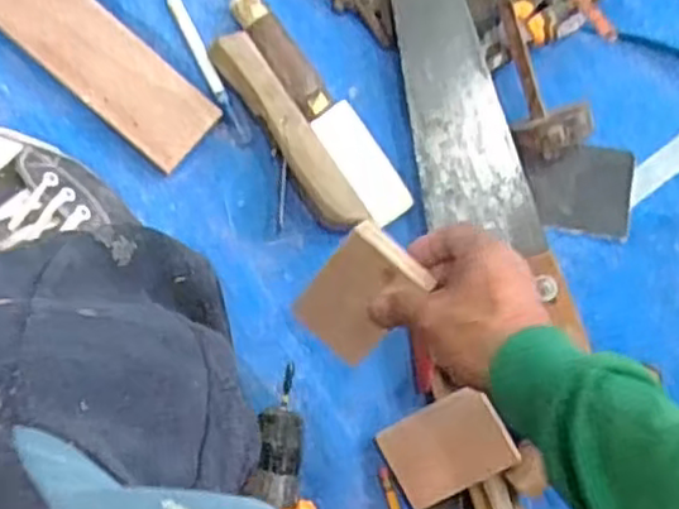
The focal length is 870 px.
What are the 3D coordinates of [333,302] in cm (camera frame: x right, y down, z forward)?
(-0.5, 3.4, 62.0)

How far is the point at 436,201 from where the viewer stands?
0.716 metres

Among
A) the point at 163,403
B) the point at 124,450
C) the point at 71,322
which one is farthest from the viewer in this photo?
the point at 71,322

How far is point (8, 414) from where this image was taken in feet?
0.751

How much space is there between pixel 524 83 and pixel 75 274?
0.438 m

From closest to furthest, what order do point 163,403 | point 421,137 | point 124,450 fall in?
point 124,450 → point 163,403 → point 421,137

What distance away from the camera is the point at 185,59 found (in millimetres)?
699

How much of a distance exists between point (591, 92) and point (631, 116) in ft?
0.133

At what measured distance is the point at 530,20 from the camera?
2.386 feet

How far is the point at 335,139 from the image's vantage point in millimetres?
713

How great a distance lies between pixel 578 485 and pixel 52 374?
285 millimetres

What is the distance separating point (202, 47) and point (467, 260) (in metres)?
0.295

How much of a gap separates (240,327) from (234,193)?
0.108 metres

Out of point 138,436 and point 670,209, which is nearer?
point 138,436

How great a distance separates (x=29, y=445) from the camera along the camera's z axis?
21.9 centimetres

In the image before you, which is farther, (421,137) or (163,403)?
(421,137)

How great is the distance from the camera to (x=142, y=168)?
27.16 inches

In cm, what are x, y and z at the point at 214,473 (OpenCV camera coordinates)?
(-4.5, 7.9, 31.2)

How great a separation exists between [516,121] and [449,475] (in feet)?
0.958

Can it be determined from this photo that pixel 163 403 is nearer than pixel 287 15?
Yes

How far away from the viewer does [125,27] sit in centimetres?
67.9

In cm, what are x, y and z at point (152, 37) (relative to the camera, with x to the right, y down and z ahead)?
(-14.9, -17.4, 69.2)

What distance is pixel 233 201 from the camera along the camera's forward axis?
70.0 centimetres
